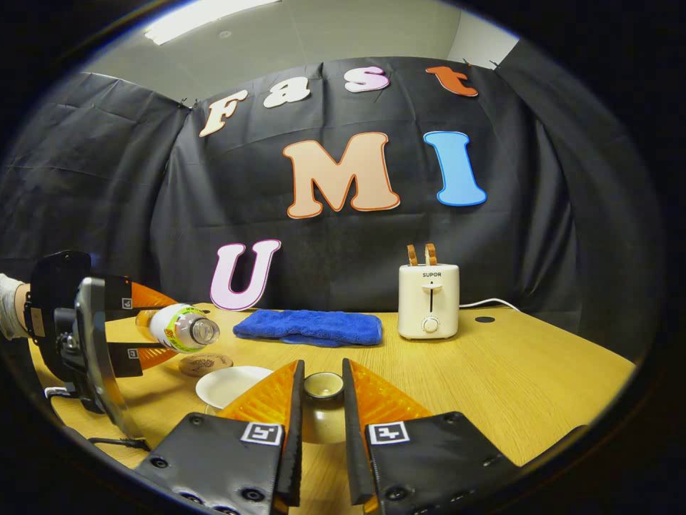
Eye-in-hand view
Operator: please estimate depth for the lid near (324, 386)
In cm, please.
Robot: 12 cm
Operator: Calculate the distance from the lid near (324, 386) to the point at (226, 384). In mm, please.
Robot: 130 mm
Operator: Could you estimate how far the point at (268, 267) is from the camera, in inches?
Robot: 32 in
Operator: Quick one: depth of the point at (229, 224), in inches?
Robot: 35 in
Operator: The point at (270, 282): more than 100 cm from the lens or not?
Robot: no
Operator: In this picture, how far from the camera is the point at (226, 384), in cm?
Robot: 17 cm
